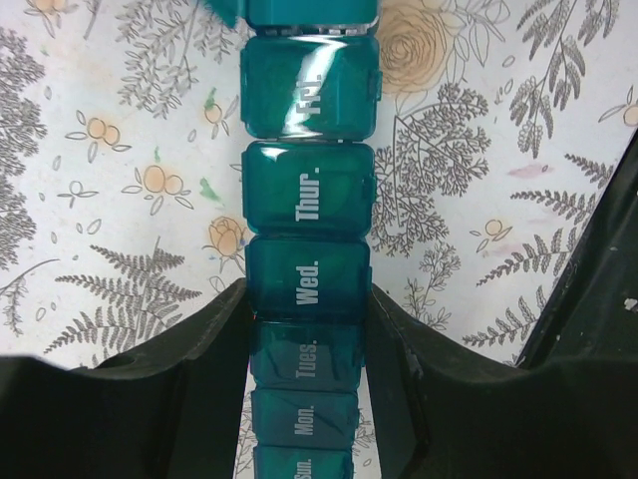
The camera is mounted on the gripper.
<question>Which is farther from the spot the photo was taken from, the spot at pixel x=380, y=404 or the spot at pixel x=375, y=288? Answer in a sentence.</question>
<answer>Between the spot at pixel x=380, y=404 and the spot at pixel x=375, y=288, the one lying at greater depth is the spot at pixel x=375, y=288.</answer>
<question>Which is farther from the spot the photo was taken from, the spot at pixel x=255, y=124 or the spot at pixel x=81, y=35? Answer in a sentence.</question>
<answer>Between the spot at pixel x=255, y=124 and the spot at pixel x=81, y=35, the one lying at greater depth is the spot at pixel x=81, y=35.</answer>
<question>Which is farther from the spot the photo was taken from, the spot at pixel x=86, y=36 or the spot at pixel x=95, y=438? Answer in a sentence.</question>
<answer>Between the spot at pixel x=86, y=36 and the spot at pixel x=95, y=438, the one lying at greater depth is the spot at pixel x=86, y=36.</answer>
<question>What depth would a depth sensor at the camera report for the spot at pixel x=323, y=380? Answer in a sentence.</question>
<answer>The spot at pixel x=323, y=380 lies at roughly 13.8 cm from the camera.</answer>
